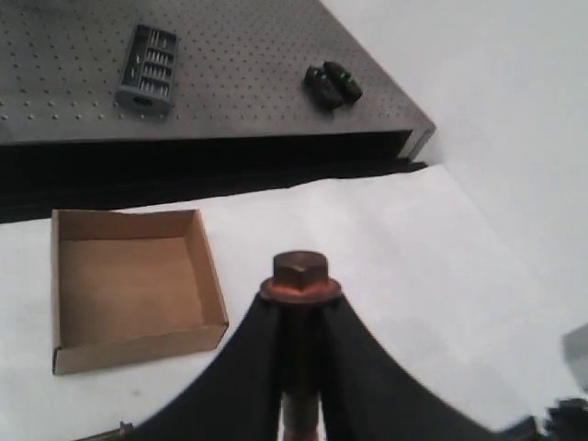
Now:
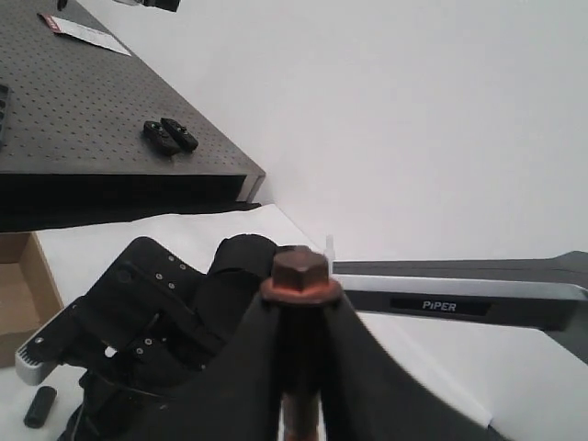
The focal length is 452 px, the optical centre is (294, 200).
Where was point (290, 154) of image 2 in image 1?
[471, 107]
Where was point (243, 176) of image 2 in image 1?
[409, 131]
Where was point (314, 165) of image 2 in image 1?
[501, 124]
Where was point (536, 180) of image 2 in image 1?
out of view
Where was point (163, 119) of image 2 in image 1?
[326, 64]
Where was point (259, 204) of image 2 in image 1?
[424, 164]
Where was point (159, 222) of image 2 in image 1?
[317, 189]
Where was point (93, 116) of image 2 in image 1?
[256, 63]
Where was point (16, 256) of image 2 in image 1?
[181, 231]
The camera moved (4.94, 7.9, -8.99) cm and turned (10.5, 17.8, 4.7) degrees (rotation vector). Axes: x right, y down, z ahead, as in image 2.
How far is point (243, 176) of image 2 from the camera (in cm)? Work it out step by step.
In image 1: (409, 131)
Lens distortion: small
Without the rotation = (409, 131) rotated by (-10.5, -17.8, -4.7) degrees = (263, 213)
Parallax in y = 213 - 176 = 37 px
Pixels from centre = 213 - 200 = 13 px
Depth = (focal length * move down - pixels from centre * move ahead) / parallax = (452 * 7.9 - 13 * (-8.99)) / 37 = (3570.8 - (-116.87)) / 37 = 3687.67 / 37 = 99.7 cm
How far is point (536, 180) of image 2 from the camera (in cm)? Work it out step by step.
In image 1: out of view, so can't triangulate
Estimated depth ~ 70.1 cm
